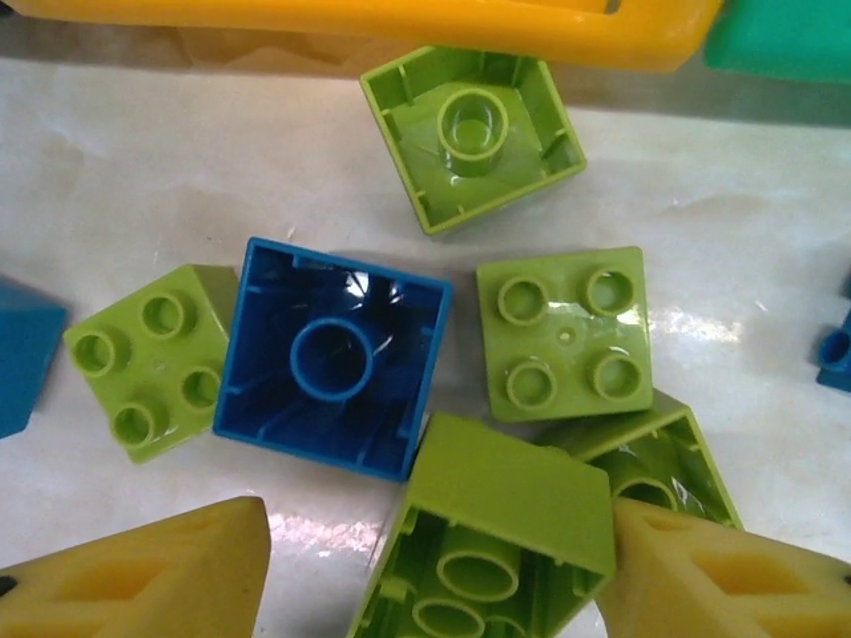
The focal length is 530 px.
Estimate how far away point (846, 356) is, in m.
0.11
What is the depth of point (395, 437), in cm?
8.9
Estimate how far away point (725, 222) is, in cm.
11.5
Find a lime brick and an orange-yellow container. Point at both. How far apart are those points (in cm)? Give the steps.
Lime brick: at (563, 315), depth ≈ 10.0 cm
Orange-yellow container: at (648, 33), depth ≈ 8.1 cm
Offset across the image ≈ 4.4 cm
Depth offset = 10.0 - 8.1 = 1.9 cm
Distance = √(offset across the image² + depth offset²) = √(4.4² + 1.9²) = 4.8 cm
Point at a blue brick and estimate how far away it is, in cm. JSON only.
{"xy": [335, 375], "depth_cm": 9.0}
